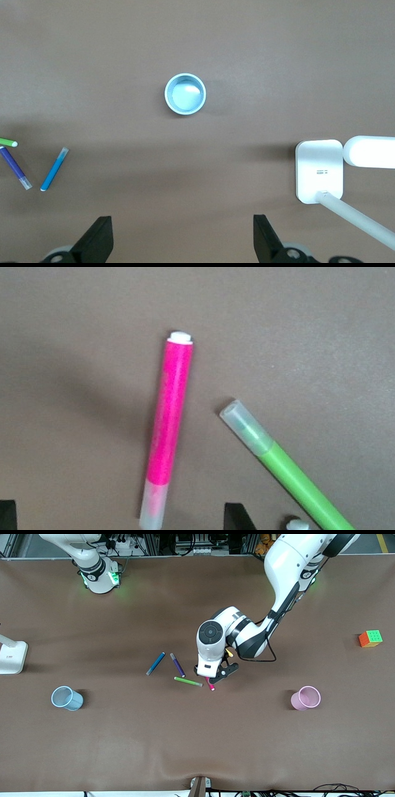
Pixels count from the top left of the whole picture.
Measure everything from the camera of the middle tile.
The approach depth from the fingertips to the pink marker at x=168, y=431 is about 6.3 cm.
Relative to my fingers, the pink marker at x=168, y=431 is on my right.
